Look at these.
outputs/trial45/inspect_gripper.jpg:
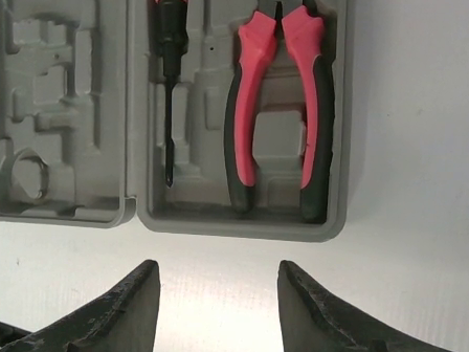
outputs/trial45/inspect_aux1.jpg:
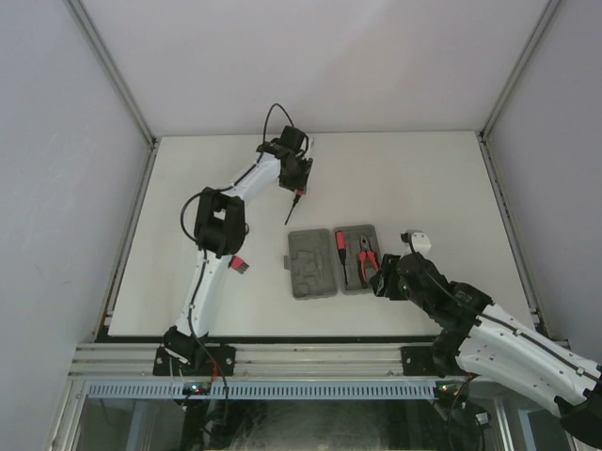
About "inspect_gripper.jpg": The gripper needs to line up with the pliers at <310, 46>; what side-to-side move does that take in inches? Right: 1.8 inches.
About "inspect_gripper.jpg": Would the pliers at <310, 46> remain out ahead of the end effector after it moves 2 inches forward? Yes.
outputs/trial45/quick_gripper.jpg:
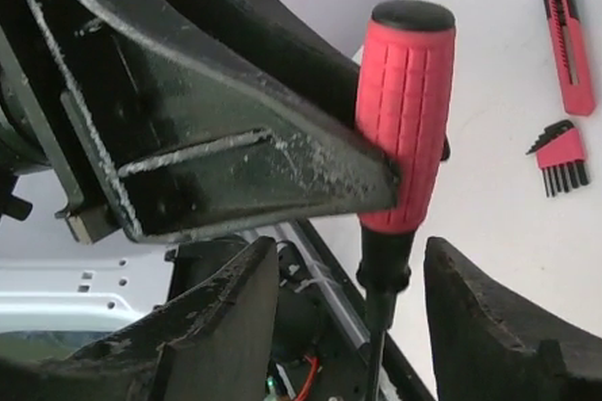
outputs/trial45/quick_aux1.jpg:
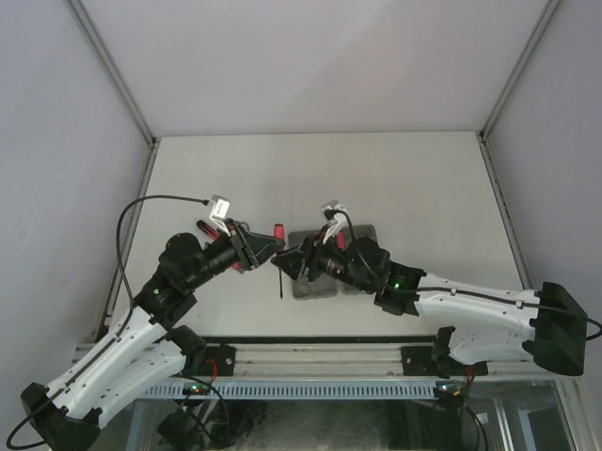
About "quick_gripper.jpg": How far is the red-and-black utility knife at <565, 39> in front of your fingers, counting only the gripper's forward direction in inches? 11.6 inches.
